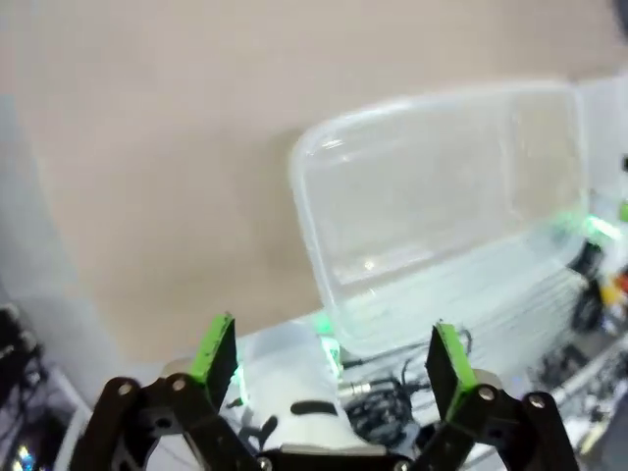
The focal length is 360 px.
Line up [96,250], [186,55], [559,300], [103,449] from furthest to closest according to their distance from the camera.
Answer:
[559,300] > [96,250] > [186,55] > [103,449]

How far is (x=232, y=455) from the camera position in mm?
72

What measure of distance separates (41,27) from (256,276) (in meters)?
0.359

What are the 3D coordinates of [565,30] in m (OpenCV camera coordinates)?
(0.373, -0.311, 0.364)

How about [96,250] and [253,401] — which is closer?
[96,250]

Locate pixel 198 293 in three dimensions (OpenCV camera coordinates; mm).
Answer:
(-123, 56, 364)

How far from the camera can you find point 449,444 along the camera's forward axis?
0.074 m

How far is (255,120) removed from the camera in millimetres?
322

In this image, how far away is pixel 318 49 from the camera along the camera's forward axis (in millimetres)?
313

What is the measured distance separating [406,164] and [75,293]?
1362 millimetres

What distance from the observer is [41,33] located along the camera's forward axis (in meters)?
0.236

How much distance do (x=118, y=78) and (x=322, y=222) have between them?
25.3 cm

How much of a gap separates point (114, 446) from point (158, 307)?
1.028ft

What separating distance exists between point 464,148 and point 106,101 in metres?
0.387

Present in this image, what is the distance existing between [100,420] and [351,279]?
33.8 cm

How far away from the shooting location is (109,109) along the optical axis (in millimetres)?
284

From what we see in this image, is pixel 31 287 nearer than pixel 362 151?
No

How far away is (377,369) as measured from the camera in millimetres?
624

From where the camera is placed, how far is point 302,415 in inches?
14.89

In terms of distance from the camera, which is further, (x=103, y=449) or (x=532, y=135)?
(x=532, y=135)

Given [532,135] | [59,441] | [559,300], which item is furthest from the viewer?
[59,441]

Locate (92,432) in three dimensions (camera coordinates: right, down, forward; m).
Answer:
(-0.059, 0.051, 0.071)

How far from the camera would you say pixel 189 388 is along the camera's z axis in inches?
3.72
